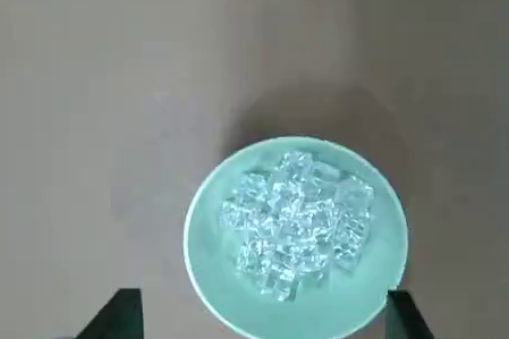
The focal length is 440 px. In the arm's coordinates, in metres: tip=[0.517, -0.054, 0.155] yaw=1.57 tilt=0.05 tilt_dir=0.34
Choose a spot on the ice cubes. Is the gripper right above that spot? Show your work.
Ice cubes: pixel (296, 219)
Going straight down, the gripper lands at: (277, 197)
Error right in the picture ~ 0.013 m
Error up in the picture ~ -0.015 m
Picture right, in the arm's axes = (cos(yaw), sin(yaw)) = (cos(1.57), sin(1.57)) = (0.001, 1.000)
Picture up, in the arm's axes = (-sin(yaw), cos(yaw)) = (-1.000, 0.001)
Move = error right * picture right + error up * picture up = 0.013 * (0.001, 1.000) + (-0.015) * (-1.000, 0.001) = (0.015, 0.013) m
Target = tip + move = (0.517, -0.054) + (0.015, 0.013) = (0.532, -0.041) m
Distance to move = sqrt(0.015**2 + 0.013**2) = 0.01985 m
Lined up (within 0.02 m)? 0.01985 < 0.02, so yes
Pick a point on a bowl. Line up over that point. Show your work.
Bowl: pixel (192, 273)
Going straight down, the gripper lands at: (277, 197)
Error right in the picture ~ -0.051 m
Error up in the picture ~ -0.040 m
Picture right, in the arm's axes = (cos(yaw), sin(yaw)) = (cos(1.57), sin(1.57)) = (0.001, 1.000)
Picture up, in the arm's axes = (-sin(yaw), cos(yaw)) = (-1.000, 0.001)
Move = error right * picture right + error up * picture up = -0.051 * (0.001, 1.000) + (-0.040) * (-1.000, 0.001) = (0.040, -0.051) m
Target = tip + move = (0.517, -0.054) + (0.040, -0.051) = (0.557, -0.105) m
Distance to move = sqrt(0.040**2 + (-0.051)**2) = 0.065 m
Lined up before moving (within 0.02 m)? 0.065 >= 0.02, so no
